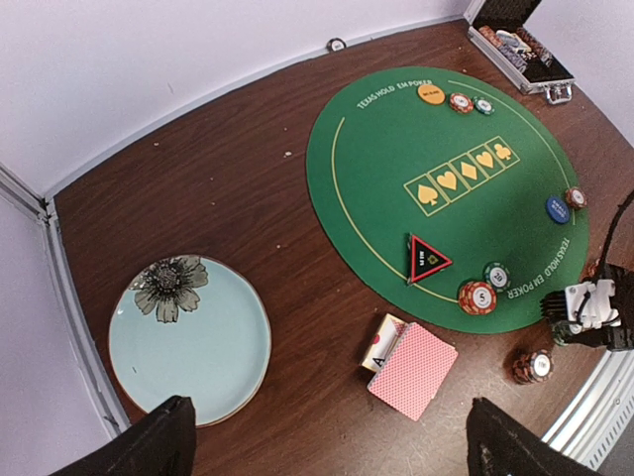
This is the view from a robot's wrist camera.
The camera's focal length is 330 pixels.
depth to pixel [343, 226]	42.0 cm
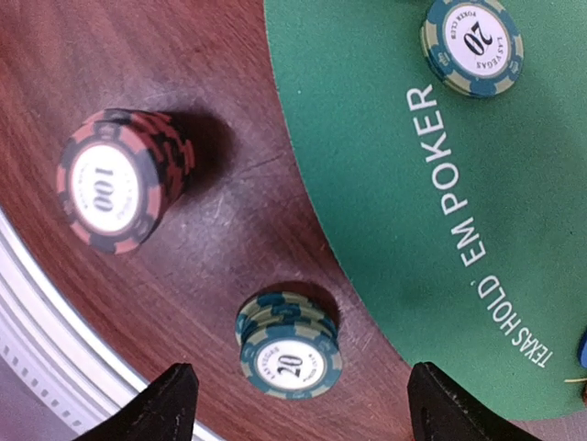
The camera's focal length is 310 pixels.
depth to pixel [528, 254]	10.8 cm
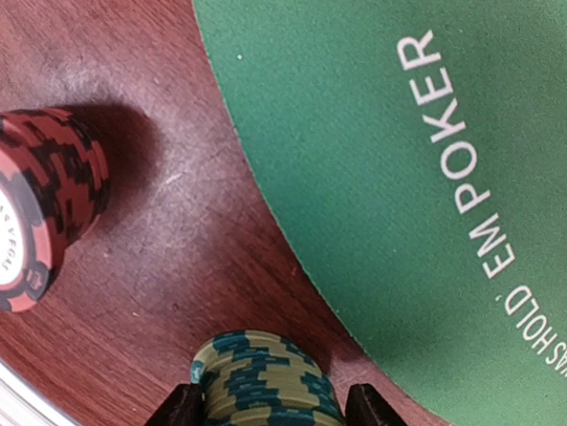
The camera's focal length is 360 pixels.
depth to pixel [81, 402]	11.5 cm
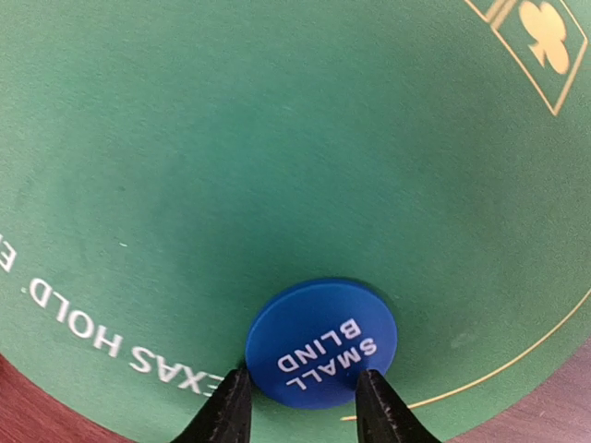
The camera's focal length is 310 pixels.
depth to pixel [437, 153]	8.6 cm
